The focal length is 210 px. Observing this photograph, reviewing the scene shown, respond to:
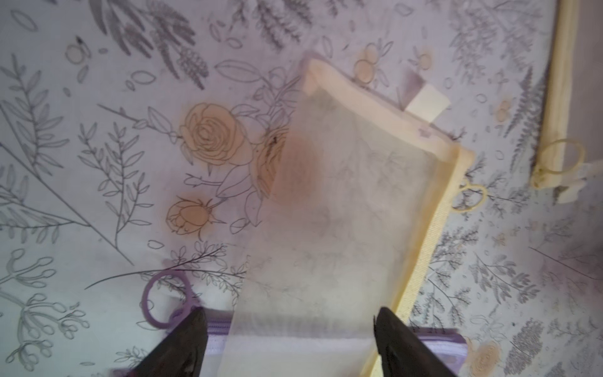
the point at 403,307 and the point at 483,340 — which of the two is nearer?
the point at 403,307

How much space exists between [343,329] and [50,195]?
0.560 feet

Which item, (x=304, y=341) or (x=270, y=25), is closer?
(x=270, y=25)

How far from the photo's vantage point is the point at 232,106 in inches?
4.04

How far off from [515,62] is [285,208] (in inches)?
7.35

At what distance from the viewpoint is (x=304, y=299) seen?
0.432 feet

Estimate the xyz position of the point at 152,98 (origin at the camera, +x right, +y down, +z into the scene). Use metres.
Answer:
(-0.063, -0.040, 0.093)

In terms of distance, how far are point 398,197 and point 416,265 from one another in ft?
0.171

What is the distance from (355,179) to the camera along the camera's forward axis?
12.8 centimetres

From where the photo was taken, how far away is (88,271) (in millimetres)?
98

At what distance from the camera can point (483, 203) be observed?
0.162 meters

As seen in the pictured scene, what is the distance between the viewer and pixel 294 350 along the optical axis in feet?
0.446

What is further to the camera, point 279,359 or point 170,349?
point 279,359

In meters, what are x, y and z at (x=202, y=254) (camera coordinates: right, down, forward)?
(-0.048, 0.029, 0.110)

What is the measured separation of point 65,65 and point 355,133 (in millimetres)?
133

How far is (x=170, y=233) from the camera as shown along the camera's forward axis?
10.4cm

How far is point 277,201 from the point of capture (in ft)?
0.383

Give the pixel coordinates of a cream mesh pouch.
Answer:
(352, 202)
